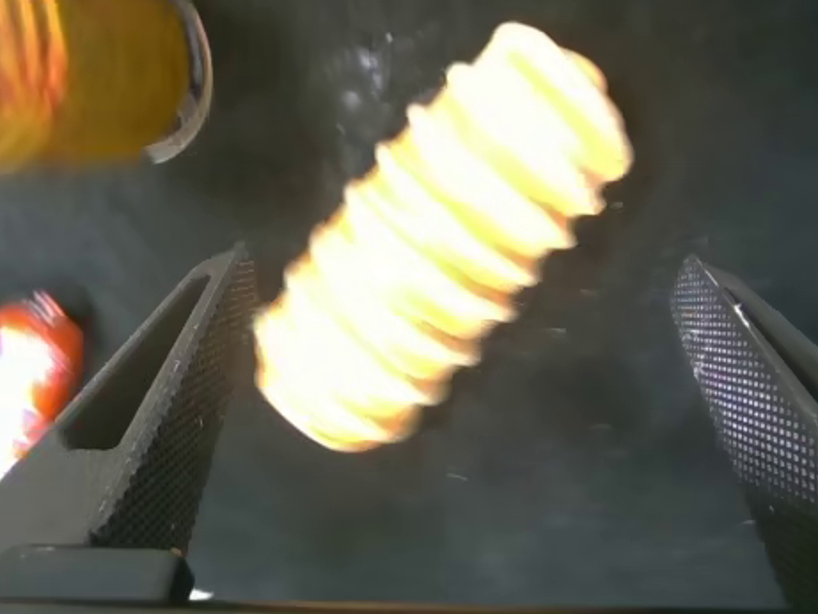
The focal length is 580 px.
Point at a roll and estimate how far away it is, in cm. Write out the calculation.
Position in the image: (444, 240)
Edges: (287, 421), (588, 59)
Size in the image = sqrt((588 - 287)^2 + (421 - 59)^2) = 471 px
True size: about 14.4 cm
Depth = focal length * true size / size in the image = 580 * 14.4 / 471 = 17.7 cm
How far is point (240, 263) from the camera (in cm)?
12.2
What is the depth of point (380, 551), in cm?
23.8
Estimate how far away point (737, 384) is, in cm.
10.2
